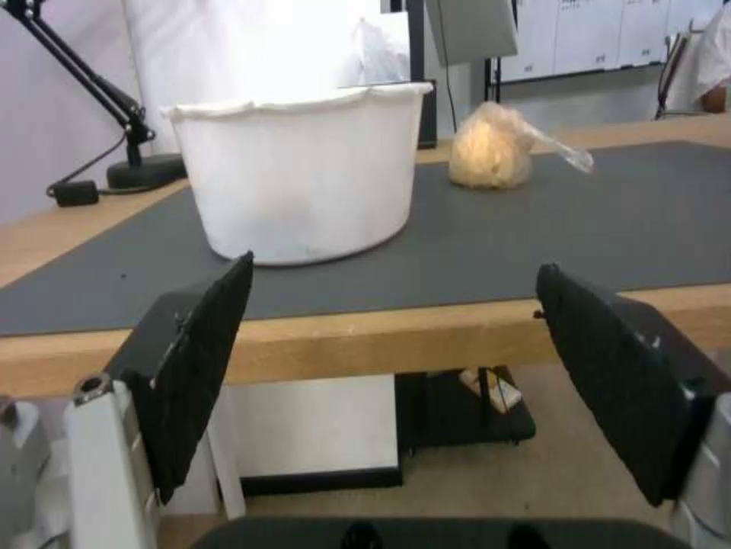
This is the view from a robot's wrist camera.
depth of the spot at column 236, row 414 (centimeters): 107.2
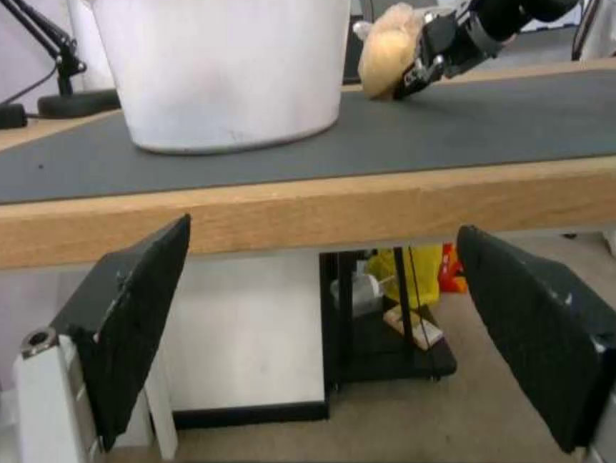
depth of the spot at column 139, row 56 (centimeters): 22.8
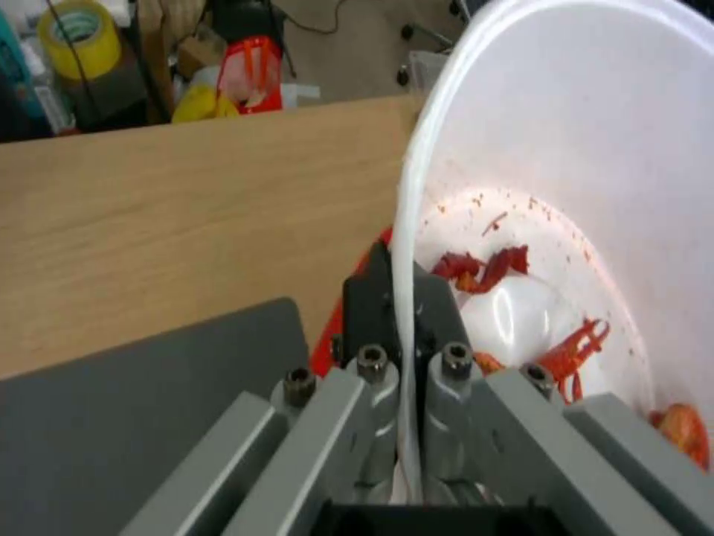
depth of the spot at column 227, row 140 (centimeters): 54.7
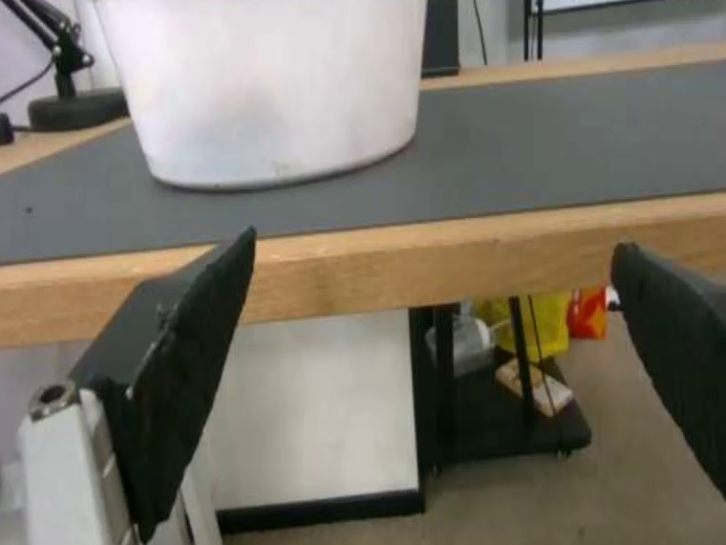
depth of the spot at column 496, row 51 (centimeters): 277.3
